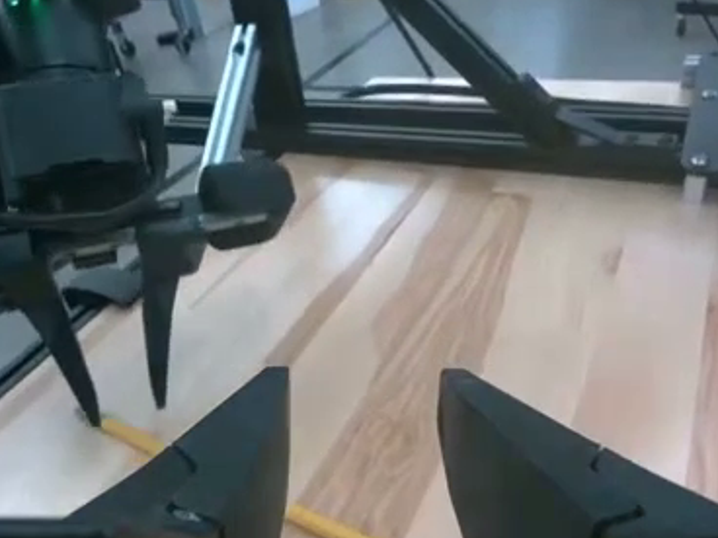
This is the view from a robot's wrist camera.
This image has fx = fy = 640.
Q1. Looking at the wrist feed, should the fingers be moved up or down to point at the yellow pencil at (315, 523)?
A1. down

Q2. Give the along-axis distance from the fingertip plane to the yellow pencil at (315, 523). (in centimetres) Digits only.
A2. 10.0

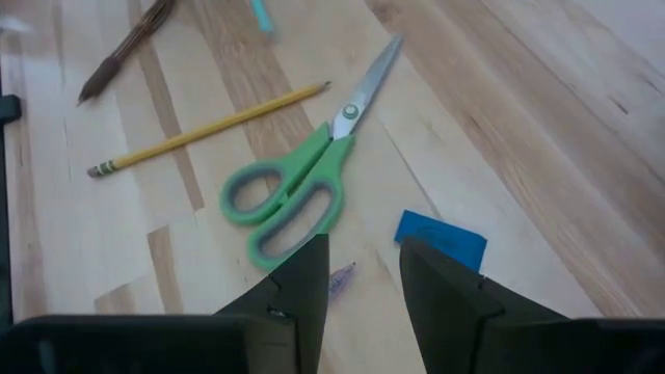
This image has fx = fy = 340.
Q3. Give the along-axis distance from the fingertip plane to the green-handled scissors. (in centimetres) Digits only.
A3. 11.9

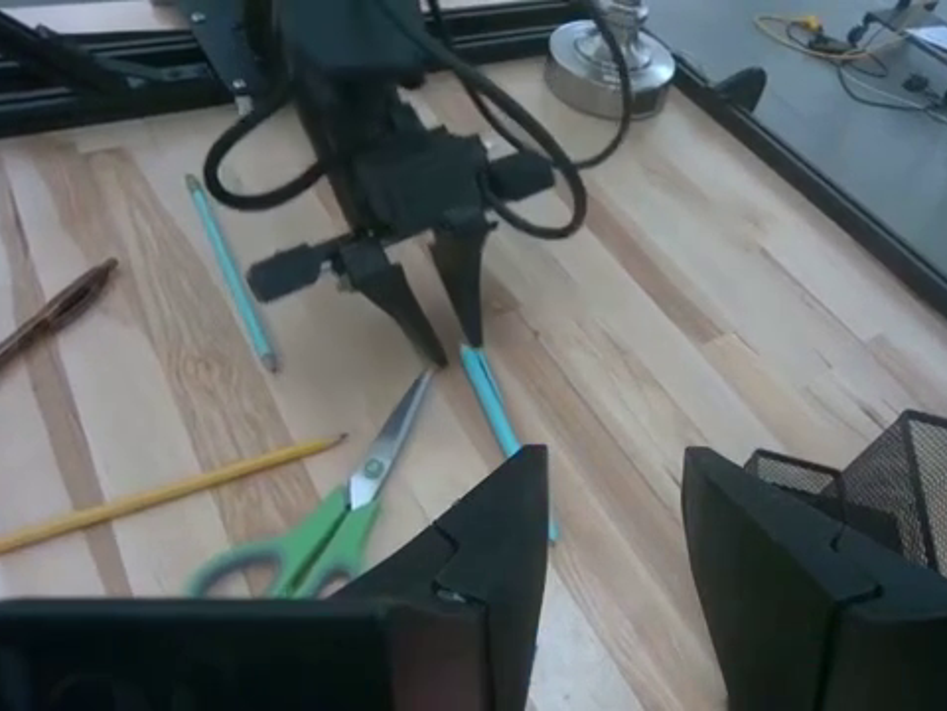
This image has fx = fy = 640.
Q4. Give the along-axis distance from the fingertip plane to the thin teal pen at (253, 326). (in centimetres) Digits only.
A4. 27.3

